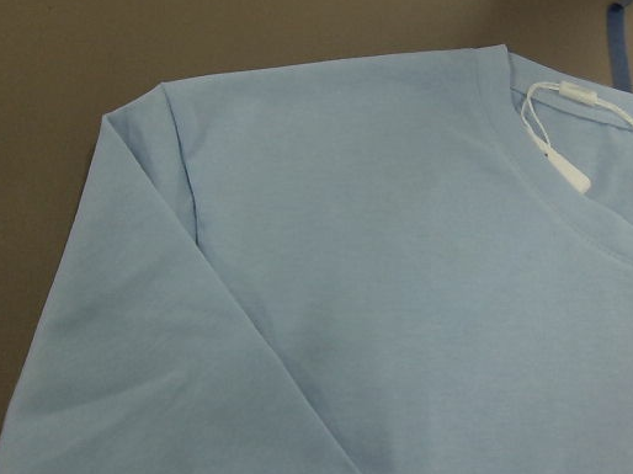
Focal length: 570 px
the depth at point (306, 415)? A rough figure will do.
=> 8 inches
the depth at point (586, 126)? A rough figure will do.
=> 11 inches
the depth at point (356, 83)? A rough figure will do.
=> 10 inches
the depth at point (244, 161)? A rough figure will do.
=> 10 inches
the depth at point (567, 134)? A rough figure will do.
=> 11 inches
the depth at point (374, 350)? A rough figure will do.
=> 9 inches
